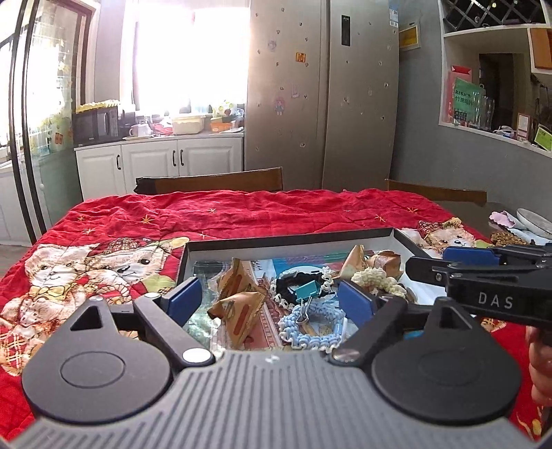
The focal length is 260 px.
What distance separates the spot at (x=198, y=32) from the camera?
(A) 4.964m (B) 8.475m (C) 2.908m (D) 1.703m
D
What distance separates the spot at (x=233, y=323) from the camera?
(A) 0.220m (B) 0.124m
A
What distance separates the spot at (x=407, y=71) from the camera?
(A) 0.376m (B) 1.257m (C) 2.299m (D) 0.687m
B
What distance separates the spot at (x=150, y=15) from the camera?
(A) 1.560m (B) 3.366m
A
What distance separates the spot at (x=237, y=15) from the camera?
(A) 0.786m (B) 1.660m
B
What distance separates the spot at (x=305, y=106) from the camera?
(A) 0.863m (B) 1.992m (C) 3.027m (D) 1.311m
D
